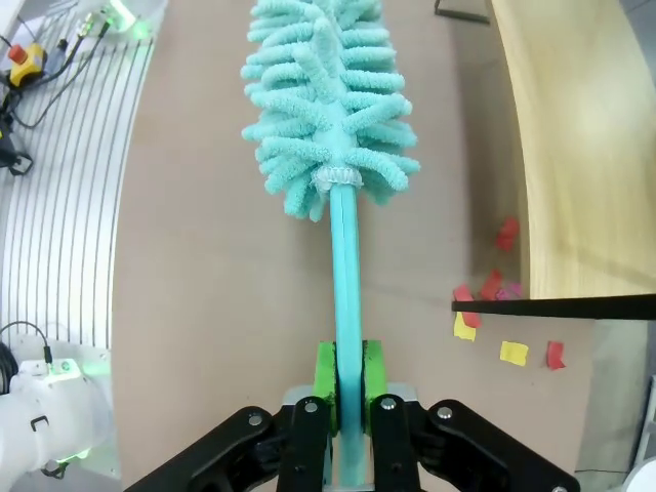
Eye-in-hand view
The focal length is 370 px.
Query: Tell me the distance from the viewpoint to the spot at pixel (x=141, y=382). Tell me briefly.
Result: About 37.9 cm.
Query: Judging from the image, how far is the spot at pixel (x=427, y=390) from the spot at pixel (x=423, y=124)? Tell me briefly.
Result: That's roughly 30.1 cm.
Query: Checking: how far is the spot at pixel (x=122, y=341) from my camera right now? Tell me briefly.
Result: 38.4 cm from the camera.
